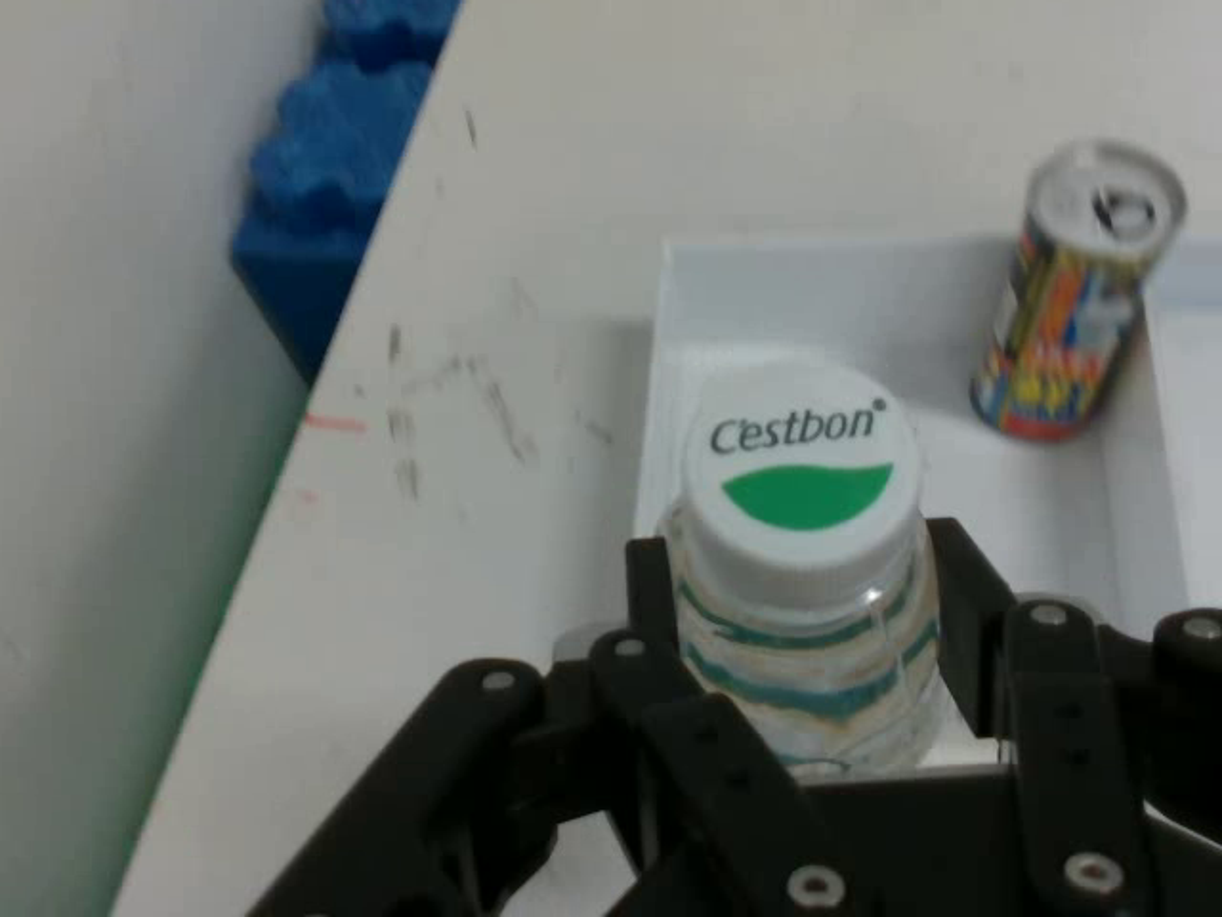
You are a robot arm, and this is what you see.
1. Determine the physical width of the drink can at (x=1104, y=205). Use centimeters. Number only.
5.0
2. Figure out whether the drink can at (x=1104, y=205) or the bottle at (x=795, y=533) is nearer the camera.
bottle
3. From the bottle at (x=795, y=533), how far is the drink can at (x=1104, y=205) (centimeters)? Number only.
31.0
